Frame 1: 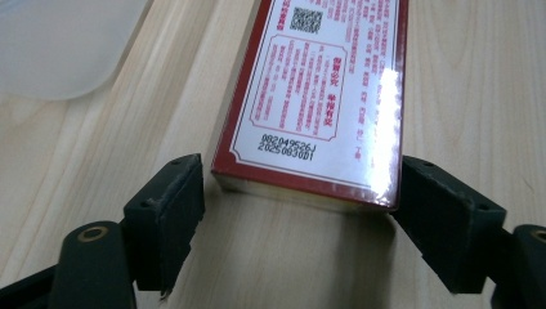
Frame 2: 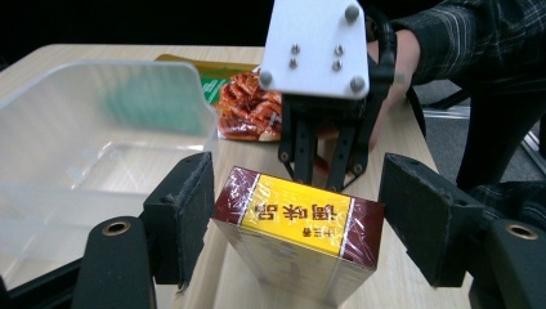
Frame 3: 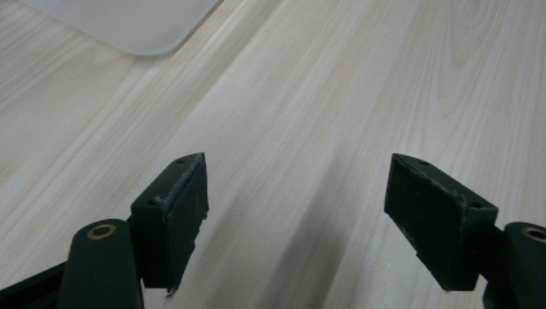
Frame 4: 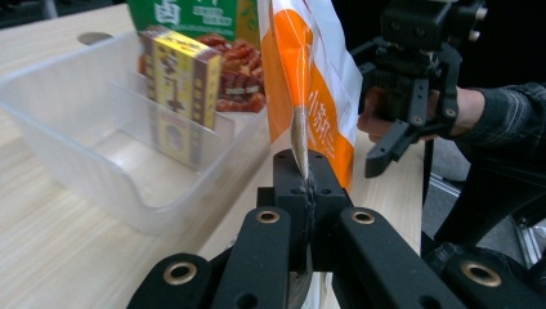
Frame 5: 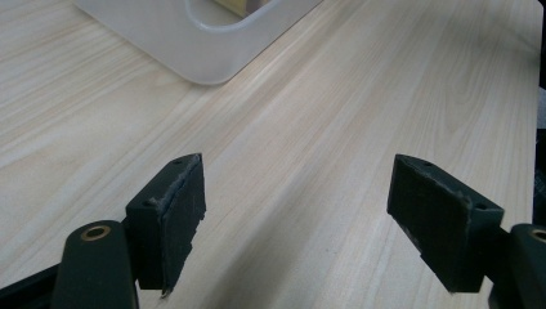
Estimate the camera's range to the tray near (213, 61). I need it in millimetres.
154 mm or so.
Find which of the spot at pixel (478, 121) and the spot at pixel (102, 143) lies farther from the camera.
The spot at pixel (478, 121) lies farther out.
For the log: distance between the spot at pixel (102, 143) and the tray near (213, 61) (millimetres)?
It's about 74 mm.
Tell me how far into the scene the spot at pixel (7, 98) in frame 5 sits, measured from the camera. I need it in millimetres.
148 mm, roughly.
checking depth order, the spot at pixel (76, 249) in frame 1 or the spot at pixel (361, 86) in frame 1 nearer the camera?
The spot at pixel (76, 249) in frame 1 is closest.
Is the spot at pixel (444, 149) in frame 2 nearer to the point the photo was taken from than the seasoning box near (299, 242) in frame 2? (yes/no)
No
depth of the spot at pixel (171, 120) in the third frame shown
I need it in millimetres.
The spot at pixel (171, 120) in the third frame shown sits about 140 mm away.
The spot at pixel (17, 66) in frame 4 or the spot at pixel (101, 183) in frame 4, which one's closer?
The spot at pixel (101, 183) in frame 4 is the nearer one.
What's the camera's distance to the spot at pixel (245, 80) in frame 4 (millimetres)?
About 332 mm.
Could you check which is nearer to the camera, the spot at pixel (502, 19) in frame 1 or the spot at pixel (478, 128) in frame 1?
The spot at pixel (478, 128) in frame 1, it seems.
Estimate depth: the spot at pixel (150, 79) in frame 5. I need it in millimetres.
175 mm.
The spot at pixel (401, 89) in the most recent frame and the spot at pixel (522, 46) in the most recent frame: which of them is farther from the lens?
the spot at pixel (522, 46) in the most recent frame
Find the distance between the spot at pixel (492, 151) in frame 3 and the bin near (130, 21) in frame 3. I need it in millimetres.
Roughly 215 mm in a straight line.
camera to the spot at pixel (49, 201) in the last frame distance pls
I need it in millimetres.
Estimated at 128 mm.
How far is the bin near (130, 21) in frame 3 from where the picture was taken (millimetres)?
162 mm, roughly.
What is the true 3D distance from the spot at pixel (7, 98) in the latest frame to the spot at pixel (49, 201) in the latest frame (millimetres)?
Roughly 67 mm.
